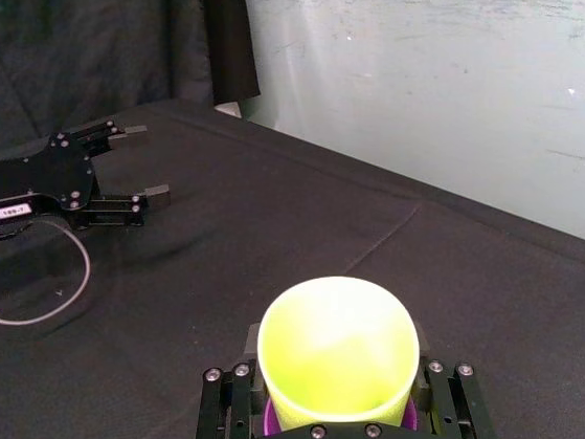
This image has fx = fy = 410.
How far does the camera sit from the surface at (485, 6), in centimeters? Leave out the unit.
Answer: 58.2
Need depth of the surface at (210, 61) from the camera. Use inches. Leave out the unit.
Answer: 34.5
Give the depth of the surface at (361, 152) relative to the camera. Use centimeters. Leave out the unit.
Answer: 90.1
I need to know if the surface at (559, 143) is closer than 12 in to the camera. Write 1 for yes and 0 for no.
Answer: 0
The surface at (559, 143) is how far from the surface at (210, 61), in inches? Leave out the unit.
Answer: 26.3
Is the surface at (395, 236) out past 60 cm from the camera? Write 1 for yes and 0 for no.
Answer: 0
